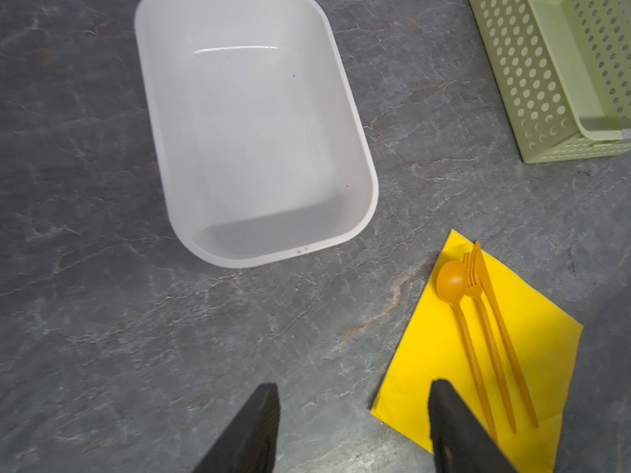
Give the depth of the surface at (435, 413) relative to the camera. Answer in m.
About 0.087m.

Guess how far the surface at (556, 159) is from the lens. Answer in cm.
About 36.7cm.

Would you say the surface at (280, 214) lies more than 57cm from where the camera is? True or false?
False.

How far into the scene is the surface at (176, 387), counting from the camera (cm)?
About 25.8cm.

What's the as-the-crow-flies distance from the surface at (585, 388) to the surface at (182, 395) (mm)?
About 423mm.

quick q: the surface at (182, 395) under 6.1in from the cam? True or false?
False.

